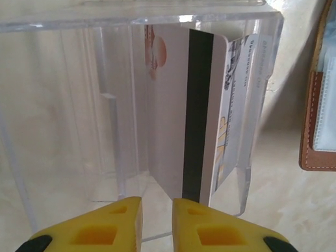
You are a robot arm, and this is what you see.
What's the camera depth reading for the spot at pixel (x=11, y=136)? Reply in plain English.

Looks like 14.7 centimetres.

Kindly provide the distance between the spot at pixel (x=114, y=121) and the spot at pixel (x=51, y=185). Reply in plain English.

Somewhere around 6.5 centimetres.

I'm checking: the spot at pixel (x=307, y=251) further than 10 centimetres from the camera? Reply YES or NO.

YES

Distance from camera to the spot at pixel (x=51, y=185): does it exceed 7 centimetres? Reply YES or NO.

YES

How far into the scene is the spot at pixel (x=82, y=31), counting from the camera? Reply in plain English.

I'd estimate 12.6 centimetres.

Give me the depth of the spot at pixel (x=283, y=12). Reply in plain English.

The depth is 13.7 centimetres.

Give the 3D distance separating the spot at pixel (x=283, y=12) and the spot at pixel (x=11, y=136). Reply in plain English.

I'd say 17.0 centimetres.

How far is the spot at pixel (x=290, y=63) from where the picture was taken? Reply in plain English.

The depth is 15.2 centimetres.

